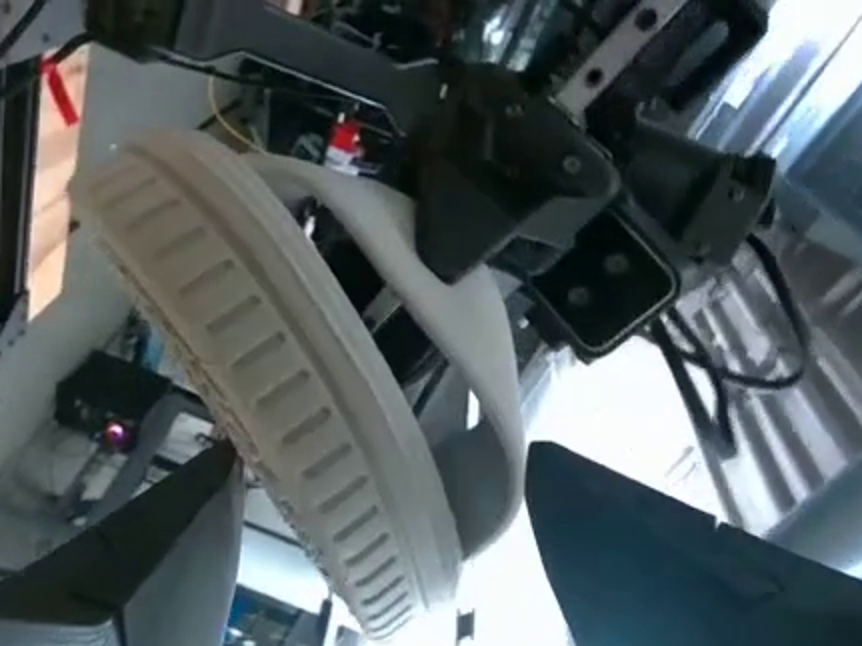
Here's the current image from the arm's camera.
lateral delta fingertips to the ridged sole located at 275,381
20 millimeters to the left.
